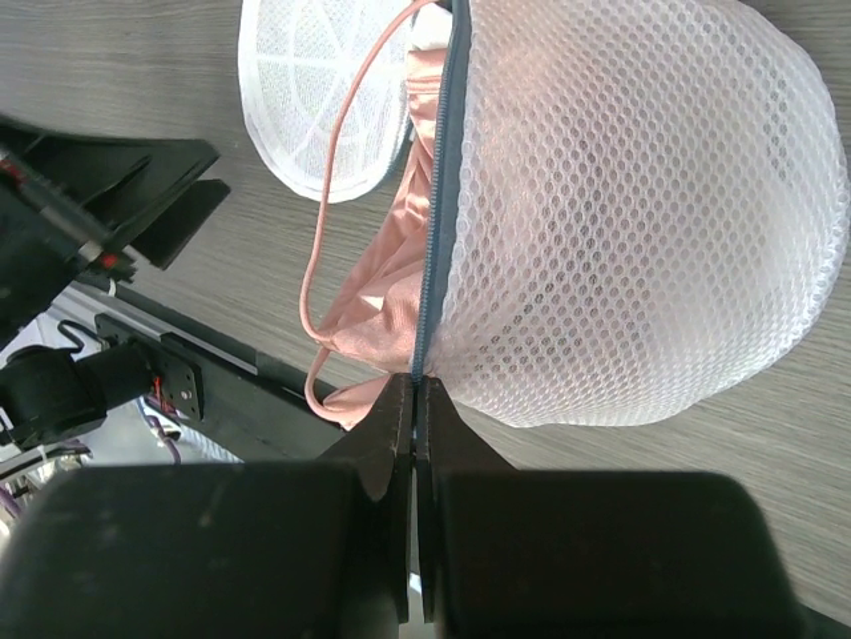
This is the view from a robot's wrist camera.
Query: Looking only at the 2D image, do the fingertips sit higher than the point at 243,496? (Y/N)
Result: Y.
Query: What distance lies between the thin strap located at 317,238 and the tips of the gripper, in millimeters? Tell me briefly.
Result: 231 millimetres away.
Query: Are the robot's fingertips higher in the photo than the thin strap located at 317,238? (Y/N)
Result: N.
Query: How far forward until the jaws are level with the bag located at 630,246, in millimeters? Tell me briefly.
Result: 25 millimetres forward.
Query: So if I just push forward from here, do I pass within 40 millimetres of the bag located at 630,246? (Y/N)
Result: N
